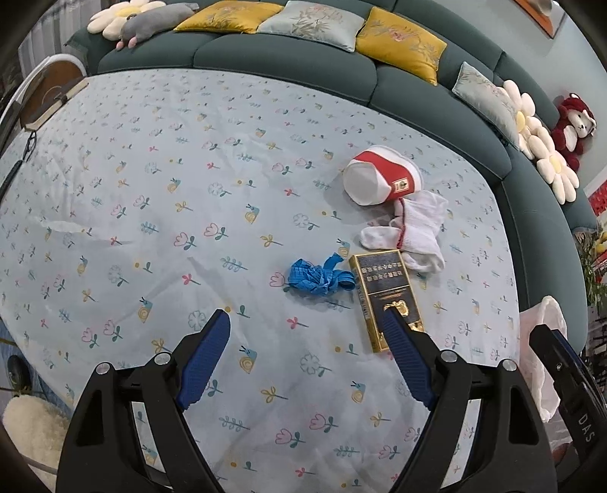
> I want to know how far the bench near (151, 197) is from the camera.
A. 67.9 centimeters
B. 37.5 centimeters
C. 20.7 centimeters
C
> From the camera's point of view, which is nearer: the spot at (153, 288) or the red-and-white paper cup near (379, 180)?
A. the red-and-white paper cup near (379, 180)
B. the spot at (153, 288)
B
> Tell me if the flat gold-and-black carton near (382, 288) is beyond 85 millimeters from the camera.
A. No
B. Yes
B
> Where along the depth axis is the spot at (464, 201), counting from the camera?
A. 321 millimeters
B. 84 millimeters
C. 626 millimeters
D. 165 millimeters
A
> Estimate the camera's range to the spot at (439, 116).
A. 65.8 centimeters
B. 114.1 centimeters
A
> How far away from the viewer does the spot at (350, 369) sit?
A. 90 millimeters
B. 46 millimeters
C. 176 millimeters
C
